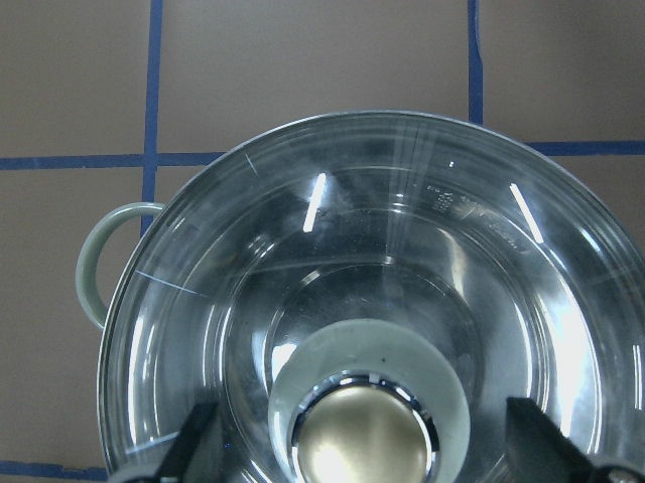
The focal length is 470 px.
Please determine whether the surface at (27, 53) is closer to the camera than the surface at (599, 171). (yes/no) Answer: no
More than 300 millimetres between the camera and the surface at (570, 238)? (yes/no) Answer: no
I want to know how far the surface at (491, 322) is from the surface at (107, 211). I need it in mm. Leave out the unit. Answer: 290
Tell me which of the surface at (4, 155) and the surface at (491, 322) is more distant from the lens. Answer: surface at (4, 155)
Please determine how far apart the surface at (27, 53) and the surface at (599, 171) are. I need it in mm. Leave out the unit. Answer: 451
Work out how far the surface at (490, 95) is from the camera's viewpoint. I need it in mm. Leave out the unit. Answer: 334
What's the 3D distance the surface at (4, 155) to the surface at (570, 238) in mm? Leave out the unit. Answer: 413
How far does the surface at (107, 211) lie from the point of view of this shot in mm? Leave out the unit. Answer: 365
